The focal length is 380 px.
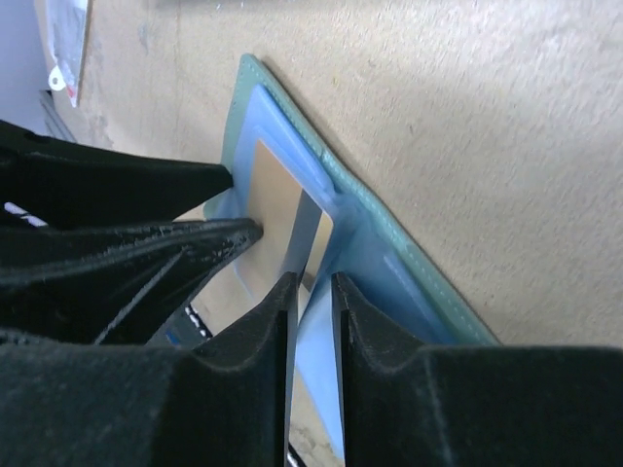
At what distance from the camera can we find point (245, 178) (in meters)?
0.180

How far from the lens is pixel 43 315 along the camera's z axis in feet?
0.423

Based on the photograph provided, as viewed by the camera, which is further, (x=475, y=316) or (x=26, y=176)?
(x=26, y=176)

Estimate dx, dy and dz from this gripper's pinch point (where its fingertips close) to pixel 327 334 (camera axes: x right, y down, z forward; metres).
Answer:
(0.005, 0.025, 0.015)

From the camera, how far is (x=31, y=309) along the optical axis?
0.125m

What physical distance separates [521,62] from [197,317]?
10.93 inches

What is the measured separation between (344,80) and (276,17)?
4.2cm

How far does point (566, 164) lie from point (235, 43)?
142 mm

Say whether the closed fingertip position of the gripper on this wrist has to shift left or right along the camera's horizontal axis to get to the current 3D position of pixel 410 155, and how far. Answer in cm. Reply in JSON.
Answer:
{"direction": "right", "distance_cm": 2.9}

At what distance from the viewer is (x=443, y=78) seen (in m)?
0.101

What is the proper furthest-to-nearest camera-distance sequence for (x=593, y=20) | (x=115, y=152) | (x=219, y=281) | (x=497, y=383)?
(x=219, y=281) > (x=115, y=152) > (x=593, y=20) > (x=497, y=383)

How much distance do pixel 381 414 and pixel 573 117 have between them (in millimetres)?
74

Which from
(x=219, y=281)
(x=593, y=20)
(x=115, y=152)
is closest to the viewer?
(x=593, y=20)

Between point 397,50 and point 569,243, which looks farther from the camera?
point 397,50

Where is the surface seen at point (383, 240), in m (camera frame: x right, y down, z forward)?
(0.022, 0.001, 0.129)

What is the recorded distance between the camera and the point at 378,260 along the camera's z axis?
0.430 feet

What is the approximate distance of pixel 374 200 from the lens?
0.423 ft

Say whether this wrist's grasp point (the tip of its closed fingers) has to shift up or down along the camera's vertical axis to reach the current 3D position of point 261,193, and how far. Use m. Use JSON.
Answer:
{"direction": "up", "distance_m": 0.036}

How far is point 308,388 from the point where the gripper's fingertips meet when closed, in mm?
68

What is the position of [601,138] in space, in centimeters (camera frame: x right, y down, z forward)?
(5.9, -2.1, 7.9)

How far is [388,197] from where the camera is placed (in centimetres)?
12.6

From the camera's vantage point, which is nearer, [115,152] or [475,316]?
[475,316]

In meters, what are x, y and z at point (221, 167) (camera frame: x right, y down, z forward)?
(-0.047, -0.034, 0.185)

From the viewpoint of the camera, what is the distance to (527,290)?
0.099 metres

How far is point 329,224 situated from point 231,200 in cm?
8.5

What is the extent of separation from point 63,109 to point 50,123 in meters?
0.105

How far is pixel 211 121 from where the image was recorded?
20.1 cm
